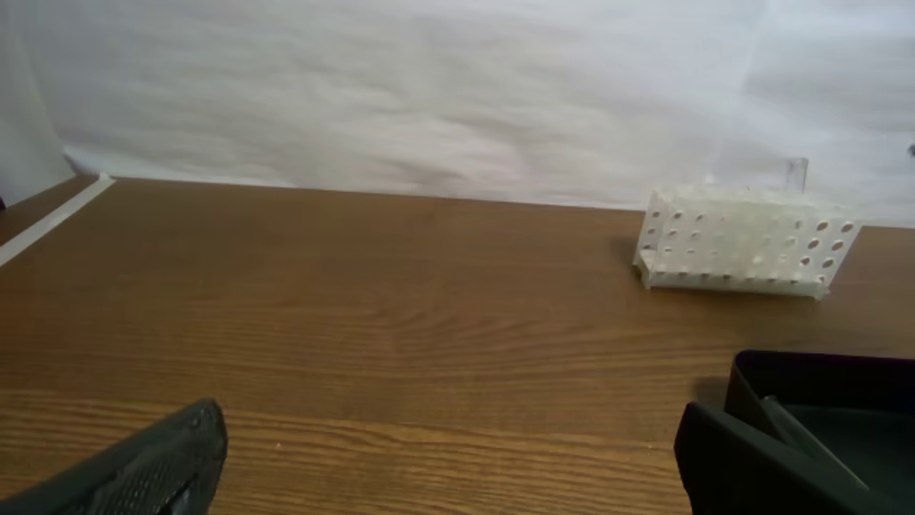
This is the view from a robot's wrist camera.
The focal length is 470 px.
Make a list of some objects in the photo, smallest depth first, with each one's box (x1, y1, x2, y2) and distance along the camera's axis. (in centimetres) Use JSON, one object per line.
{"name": "black plastic bin", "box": [675, 350, 915, 515], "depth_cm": 30.5}
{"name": "white test tube rack", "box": [633, 186, 861, 299], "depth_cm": 44.2}
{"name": "white tape strip", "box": [0, 175, 114, 266], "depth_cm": 62.9}

